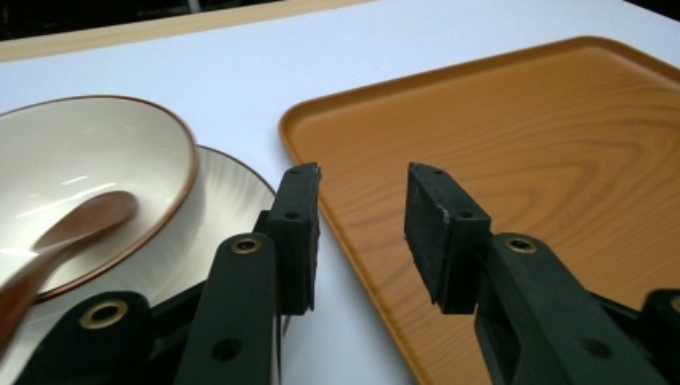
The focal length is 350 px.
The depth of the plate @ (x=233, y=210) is 0.201 m.
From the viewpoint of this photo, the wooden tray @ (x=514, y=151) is 0.257 m away.
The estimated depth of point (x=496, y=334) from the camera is 0.073 m.
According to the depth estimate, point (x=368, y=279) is 0.183 m from the camera.
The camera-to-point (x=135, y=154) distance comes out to 0.181 m.
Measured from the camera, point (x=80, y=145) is 0.176 m away.
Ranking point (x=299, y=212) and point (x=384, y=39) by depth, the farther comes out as point (x=384, y=39).
